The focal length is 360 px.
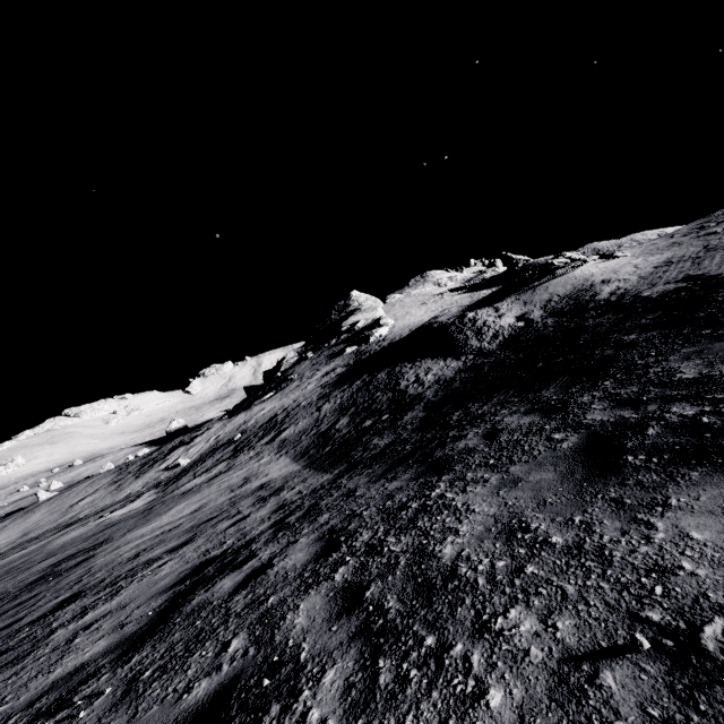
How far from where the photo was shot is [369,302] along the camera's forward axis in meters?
71.8

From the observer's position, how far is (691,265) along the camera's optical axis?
13914 mm

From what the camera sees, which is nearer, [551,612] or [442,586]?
[551,612]

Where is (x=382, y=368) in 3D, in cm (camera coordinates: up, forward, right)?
(-43, 2478, 143)

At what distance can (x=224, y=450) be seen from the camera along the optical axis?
2409 centimetres

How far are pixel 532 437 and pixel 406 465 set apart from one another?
2.47 meters

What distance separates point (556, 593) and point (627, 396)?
3935 mm

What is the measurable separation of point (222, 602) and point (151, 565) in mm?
4246

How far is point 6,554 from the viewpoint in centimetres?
1844

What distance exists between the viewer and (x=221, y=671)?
2637 millimetres

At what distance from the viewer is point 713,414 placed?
3340 mm

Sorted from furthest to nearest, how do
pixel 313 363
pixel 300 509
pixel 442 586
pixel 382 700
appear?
1. pixel 313 363
2. pixel 300 509
3. pixel 442 586
4. pixel 382 700

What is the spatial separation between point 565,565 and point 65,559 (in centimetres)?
1465

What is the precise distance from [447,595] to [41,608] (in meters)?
8.50

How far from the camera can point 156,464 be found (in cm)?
2952

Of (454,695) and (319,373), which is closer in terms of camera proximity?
(454,695)

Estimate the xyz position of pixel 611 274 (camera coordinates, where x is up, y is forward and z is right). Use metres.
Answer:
(4.63, 19.11, 13.17)

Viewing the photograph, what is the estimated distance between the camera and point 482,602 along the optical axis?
222 centimetres

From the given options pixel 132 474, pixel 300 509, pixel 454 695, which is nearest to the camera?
pixel 454 695

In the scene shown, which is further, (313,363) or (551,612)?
(313,363)

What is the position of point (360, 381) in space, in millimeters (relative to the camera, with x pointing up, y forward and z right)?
(-1323, 24188, -113)

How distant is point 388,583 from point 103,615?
4858 millimetres

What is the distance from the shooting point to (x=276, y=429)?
22.9m
